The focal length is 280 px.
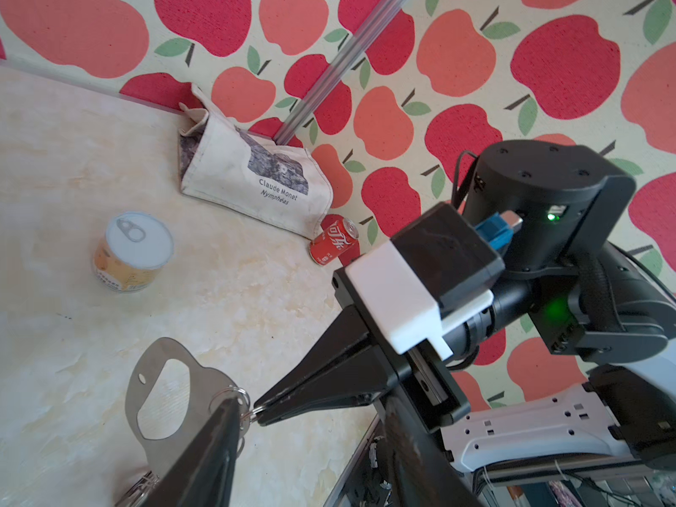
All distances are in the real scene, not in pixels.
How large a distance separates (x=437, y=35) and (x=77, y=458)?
3.005ft

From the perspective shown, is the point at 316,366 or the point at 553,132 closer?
the point at 316,366

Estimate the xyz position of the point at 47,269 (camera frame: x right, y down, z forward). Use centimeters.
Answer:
(-32.1, 1.6, 28.3)

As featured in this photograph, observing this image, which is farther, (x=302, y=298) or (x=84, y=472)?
(x=302, y=298)

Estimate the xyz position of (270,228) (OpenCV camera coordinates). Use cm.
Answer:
(-15.3, -5.2, 61.9)

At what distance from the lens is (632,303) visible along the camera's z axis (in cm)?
19.7

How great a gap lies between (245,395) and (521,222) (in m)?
0.18

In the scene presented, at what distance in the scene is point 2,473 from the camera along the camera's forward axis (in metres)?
0.20

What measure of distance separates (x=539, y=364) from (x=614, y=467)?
19.3 centimetres

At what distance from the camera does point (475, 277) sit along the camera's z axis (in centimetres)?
9.7

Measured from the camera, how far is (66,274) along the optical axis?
0.29 m

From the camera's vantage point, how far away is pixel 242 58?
0.61 metres

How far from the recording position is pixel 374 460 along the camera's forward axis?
0.49 meters

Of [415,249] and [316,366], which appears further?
[316,366]

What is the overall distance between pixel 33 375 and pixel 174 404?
13.5 cm

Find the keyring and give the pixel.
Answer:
(160, 351)

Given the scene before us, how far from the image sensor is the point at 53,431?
9.23 inches

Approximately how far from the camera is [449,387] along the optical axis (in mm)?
156
